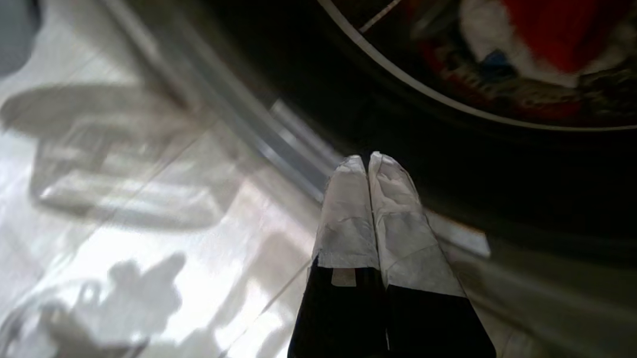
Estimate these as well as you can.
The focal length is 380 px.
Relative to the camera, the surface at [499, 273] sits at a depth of 27.9 cm.
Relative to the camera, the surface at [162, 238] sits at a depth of 68.5 cm.
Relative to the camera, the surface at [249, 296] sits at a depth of 62.7 cm.
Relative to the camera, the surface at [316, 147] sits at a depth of 35.4 cm.
